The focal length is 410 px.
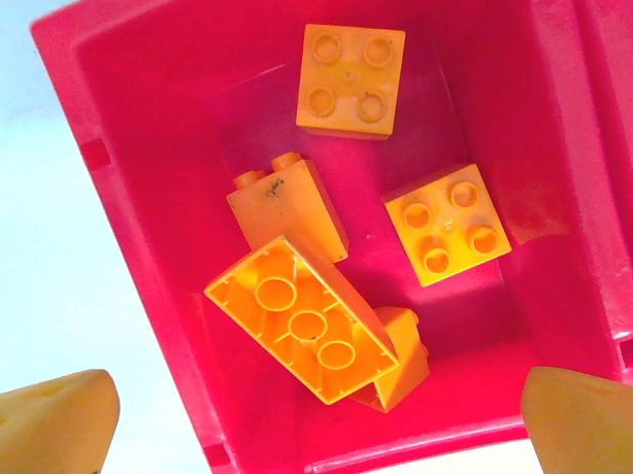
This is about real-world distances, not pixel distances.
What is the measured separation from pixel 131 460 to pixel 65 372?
0.193 feet

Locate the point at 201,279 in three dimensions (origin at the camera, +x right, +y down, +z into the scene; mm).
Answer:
(-36, 13, 125)

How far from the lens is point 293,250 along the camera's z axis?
0.406 ft

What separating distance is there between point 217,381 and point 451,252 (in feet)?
0.278

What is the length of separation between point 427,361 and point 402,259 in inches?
1.86

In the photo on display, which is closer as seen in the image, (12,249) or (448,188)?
(448,188)

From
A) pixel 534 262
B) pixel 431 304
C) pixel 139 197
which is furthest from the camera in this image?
pixel 431 304

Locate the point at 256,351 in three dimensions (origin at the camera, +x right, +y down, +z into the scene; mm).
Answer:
(-22, 42, 148)

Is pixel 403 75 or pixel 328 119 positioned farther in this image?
pixel 403 75

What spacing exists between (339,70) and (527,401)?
107 mm

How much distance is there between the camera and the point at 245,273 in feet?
0.415

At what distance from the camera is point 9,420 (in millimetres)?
69

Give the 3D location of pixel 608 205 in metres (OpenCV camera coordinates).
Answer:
(0.067, -0.007, 0.093)

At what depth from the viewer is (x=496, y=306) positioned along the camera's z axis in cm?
17.5

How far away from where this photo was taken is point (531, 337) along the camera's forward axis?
0.158 metres

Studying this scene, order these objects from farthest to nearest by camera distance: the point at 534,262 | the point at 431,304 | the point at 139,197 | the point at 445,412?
the point at 431,304, the point at 445,412, the point at 534,262, the point at 139,197

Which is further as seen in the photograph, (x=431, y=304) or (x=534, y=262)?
(x=431, y=304)

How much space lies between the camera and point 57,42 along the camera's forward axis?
98 millimetres

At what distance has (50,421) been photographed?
0.236 feet

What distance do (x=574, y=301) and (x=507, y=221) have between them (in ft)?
0.126

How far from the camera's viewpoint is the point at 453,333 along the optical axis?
0.179 meters

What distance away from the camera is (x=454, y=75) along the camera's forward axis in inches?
5.89
